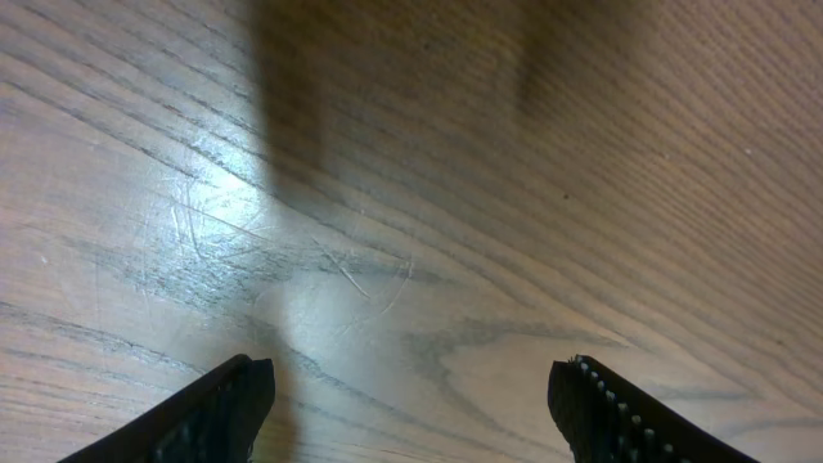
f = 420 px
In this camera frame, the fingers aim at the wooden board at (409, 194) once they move up.
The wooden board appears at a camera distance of 0.15m.
